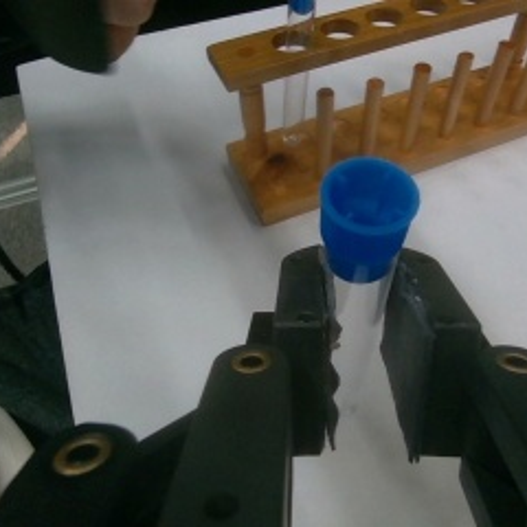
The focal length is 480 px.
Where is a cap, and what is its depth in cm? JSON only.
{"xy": [367, 216], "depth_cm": 7.0}
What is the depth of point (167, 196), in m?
0.312
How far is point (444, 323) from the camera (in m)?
0.074
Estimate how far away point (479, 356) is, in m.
0.073
